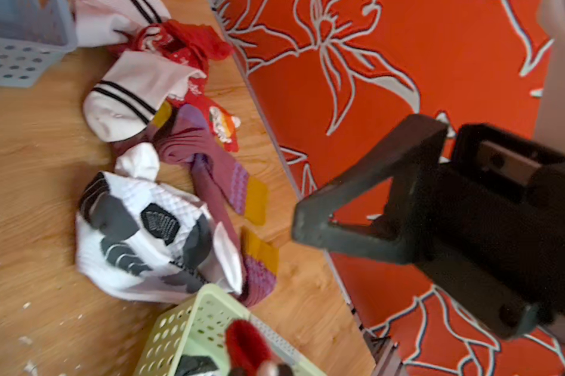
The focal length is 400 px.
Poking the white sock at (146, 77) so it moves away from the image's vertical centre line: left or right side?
right

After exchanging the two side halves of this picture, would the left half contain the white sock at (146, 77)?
no

